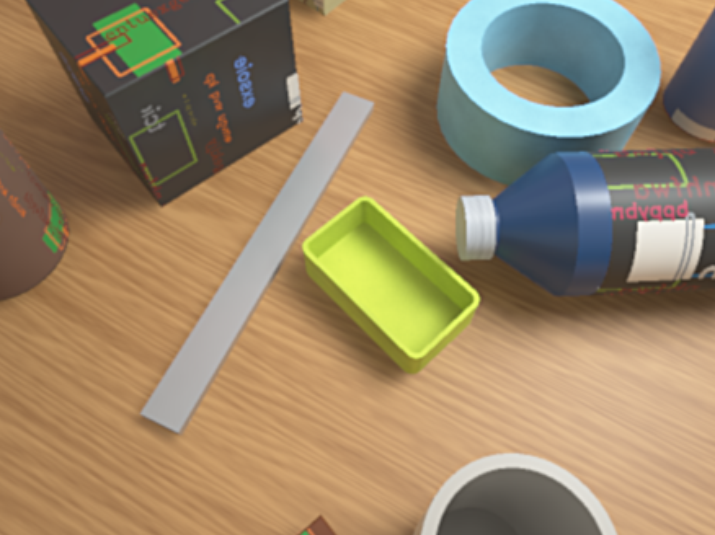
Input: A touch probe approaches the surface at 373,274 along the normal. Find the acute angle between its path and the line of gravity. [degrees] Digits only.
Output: 0
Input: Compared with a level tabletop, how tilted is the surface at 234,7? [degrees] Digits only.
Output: 0
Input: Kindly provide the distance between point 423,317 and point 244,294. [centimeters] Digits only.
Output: 8.9
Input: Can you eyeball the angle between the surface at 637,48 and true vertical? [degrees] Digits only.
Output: 90
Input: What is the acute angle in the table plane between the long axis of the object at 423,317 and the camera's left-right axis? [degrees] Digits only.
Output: 47
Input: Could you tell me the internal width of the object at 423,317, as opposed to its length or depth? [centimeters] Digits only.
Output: 4.1
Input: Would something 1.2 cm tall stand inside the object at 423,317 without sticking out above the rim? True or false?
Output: true
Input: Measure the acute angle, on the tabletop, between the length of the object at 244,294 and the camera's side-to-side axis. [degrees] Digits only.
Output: 65
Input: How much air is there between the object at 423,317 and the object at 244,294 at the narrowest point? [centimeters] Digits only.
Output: 1.2
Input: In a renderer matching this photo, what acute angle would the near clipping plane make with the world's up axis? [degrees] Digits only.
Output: 63
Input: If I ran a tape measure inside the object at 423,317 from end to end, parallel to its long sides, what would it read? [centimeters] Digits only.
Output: 7.6
